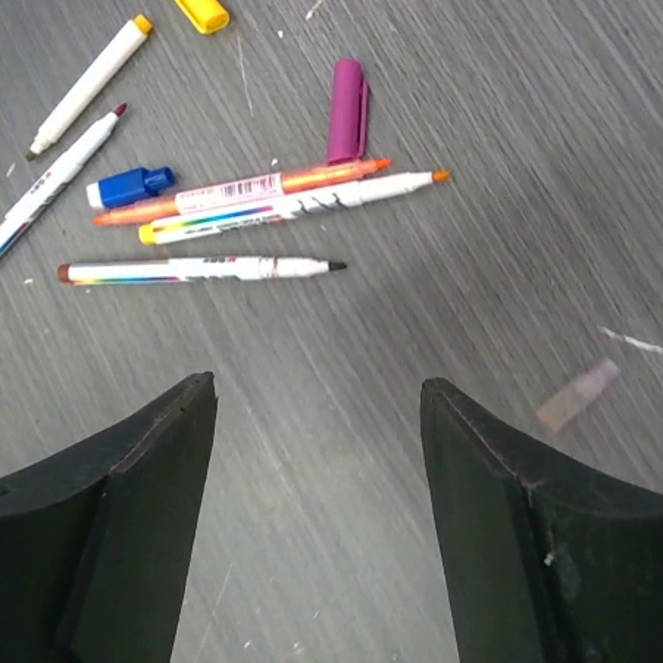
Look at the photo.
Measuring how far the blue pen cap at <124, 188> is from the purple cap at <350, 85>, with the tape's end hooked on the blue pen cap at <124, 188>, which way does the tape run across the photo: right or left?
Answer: Right
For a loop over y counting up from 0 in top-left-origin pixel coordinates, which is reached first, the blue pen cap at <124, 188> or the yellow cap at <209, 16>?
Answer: The yellow cap
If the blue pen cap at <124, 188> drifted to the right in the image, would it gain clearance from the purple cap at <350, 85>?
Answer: No
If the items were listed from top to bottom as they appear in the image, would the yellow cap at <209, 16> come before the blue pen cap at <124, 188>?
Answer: Yes
